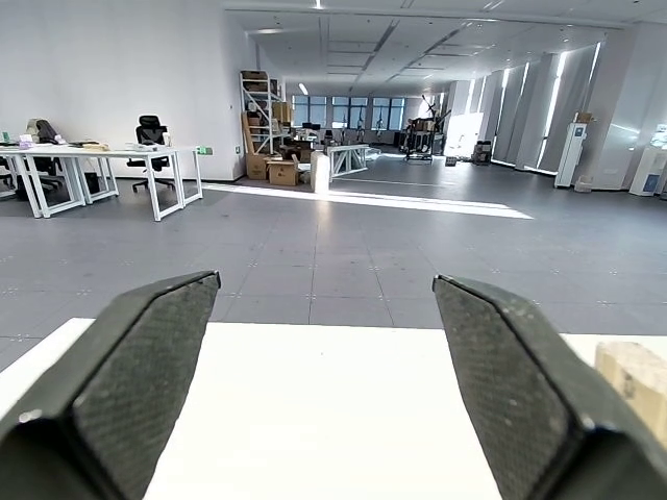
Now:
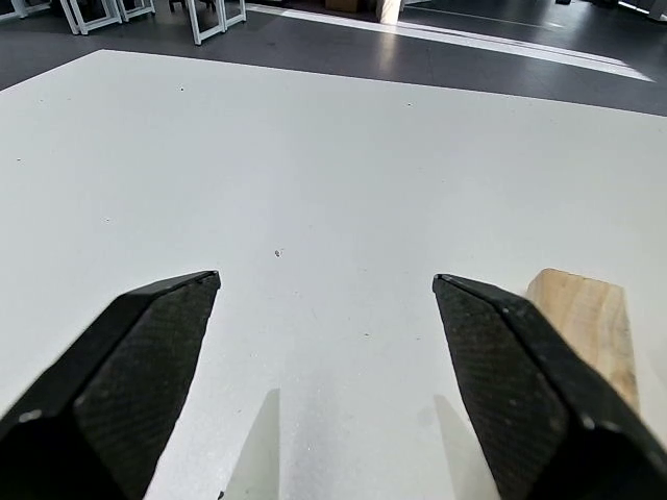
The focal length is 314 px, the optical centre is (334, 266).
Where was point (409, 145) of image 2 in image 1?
[323, 402]
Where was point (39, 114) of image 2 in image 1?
hidden
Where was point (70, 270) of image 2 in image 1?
out of view
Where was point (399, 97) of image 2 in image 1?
[317, 342]
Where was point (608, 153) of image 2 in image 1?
hidden
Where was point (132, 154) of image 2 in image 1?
hidden
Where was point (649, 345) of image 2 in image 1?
out of view
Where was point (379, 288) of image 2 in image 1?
out of view
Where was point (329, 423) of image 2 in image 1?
out of view
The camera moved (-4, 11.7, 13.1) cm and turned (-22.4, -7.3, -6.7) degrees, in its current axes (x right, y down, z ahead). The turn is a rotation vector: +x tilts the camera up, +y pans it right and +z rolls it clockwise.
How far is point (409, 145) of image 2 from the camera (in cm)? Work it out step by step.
Match in image 1: (323, 402)
Lens distortion: small
With the camera's turn undone = (323, 402) rotated by (22.4, 7.3, 6.7) degrees = (355, 272)
Parallax in y = 272 - 145 = 127 px
Pixels from centre = 272 - 266 = 6 px
Depth = (focal length × move down - pixels from centre × move ahead) / parallax = (314 × 11.7 - 6 × 13.1) / 127 = (3673.8 - 78.6) / 127 = 3595.2 / 127 = 28.3 cm
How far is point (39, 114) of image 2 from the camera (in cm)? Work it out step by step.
Match in image 1: hidden, so can't triangulate
Depth by eye ≈ 28.7 cm
